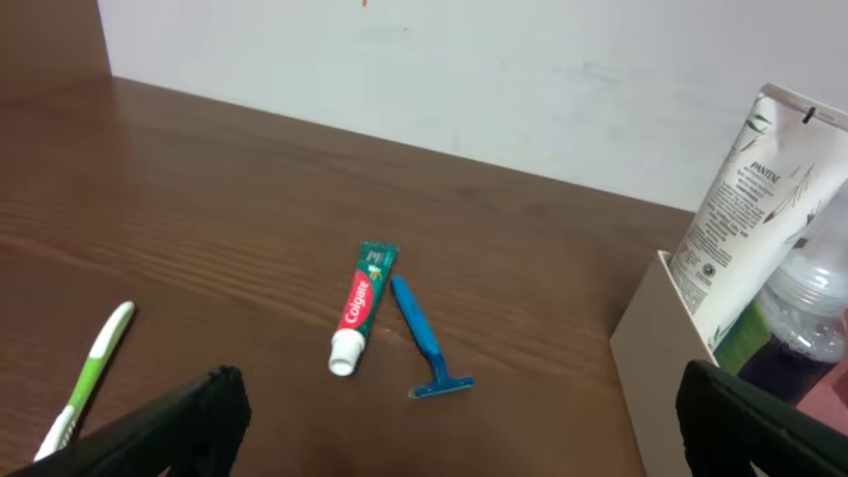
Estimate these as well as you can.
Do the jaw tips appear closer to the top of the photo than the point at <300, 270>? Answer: No.
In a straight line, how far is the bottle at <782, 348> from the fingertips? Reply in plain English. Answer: It measures 25.0 centimetres.
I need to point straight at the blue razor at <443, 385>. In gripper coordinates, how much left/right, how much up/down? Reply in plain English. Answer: The alignment correction needed for the blue razor at <443, 385> in the gripper frame is 0.5 centimetres to the left and 14.8 centimetres down.
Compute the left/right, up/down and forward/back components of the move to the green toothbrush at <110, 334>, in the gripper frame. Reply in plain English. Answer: It's 20.8 centimetres to the left, 10.8 centimetres down and 14.6 centimetres forward.
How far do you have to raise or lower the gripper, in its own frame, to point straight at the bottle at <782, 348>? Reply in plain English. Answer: For the arm to point straight at the bottle at <782, 348>, its up/down shift in the gripper's own frame is 10.3 centimetres down.
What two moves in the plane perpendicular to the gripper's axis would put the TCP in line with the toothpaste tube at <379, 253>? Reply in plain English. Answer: The alignment correction needed for the toothpaste tube at <379, 253> in the gripper's own frame is 6.3 centimetres to the left and 11.9 centimetres down.
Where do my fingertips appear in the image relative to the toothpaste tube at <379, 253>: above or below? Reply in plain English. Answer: In the image, the fingertips are below the toothpaste tube at <379, 253>.
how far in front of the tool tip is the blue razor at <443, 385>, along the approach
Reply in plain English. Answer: Looks like 14.7 centimetres.
